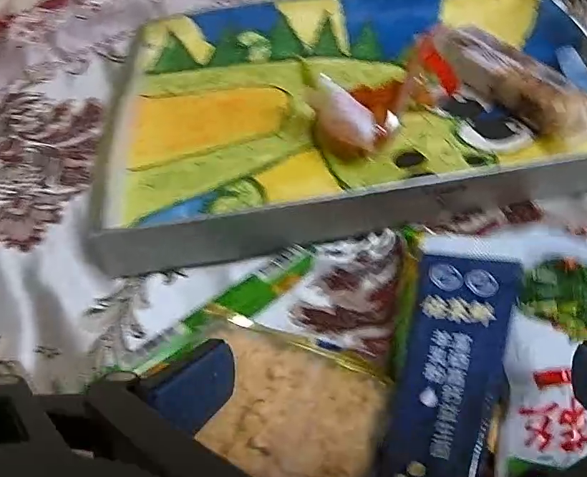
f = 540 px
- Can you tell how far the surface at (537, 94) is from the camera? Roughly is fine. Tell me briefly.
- Somewhere near 31cm.
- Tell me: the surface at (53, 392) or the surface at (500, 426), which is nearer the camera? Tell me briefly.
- the surface at (500, 426)
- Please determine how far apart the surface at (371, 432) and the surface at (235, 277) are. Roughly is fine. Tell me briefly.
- Looks like 12cm.
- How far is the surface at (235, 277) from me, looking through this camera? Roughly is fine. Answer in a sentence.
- I'd say 28cm.
